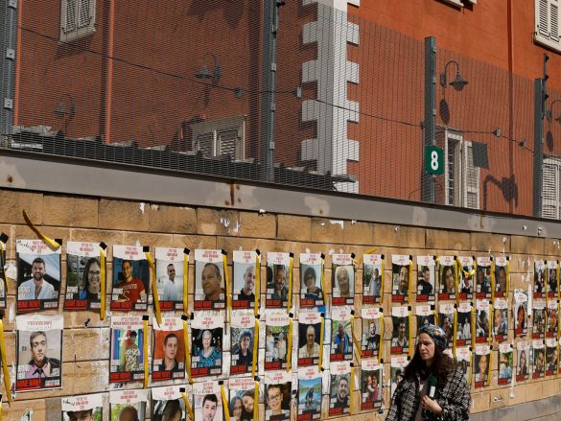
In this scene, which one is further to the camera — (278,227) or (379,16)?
(379,16)

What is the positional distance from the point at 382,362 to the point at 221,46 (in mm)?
3176

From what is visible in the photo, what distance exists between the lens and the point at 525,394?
395 inches

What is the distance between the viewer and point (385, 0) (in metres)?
13.8

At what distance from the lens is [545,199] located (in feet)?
35.9

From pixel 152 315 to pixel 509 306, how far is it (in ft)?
16.7

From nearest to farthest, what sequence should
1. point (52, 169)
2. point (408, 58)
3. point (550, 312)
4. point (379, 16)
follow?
point (52, 169)
point (408, 58)
point (550, 312)
point (379, 16)

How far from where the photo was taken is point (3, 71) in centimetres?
528

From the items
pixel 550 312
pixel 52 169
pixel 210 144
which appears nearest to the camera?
pixel 52 169

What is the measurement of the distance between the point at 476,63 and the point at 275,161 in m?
4.00

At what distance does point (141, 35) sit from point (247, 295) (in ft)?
6.73

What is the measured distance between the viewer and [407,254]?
823cm

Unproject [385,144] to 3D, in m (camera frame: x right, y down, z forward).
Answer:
(0.97, -0.62, 8.35)

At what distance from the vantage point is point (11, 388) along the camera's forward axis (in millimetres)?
4976

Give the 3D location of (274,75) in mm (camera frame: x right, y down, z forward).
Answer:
(-52, -1085, 7063)

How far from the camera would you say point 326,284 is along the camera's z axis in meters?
7.26

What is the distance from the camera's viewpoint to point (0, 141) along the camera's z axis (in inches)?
206

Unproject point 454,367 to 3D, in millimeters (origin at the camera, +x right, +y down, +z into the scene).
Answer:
(1207, 1103, 6282)

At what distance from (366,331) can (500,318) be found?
7.84 ft

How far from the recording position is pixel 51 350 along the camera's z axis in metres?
5.20

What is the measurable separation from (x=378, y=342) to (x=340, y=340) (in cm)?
56

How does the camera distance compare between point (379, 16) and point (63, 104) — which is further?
point (379, 16)

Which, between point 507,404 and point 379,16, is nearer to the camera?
point 507,404
